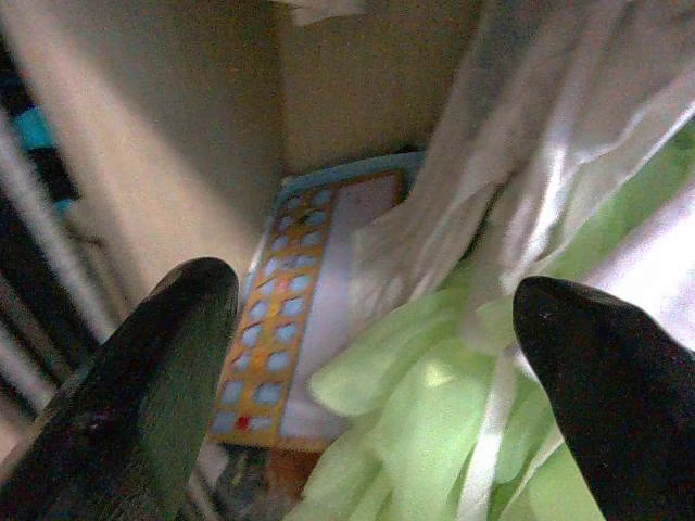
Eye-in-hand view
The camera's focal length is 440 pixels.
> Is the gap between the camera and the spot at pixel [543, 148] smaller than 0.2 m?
Yes.
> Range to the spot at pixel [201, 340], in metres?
Estimated at 0.08 m.
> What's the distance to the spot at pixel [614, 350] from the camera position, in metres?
0.07 m.
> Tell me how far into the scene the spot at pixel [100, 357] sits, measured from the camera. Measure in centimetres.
It's 6 cm away.
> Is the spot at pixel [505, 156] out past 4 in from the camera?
Yes.
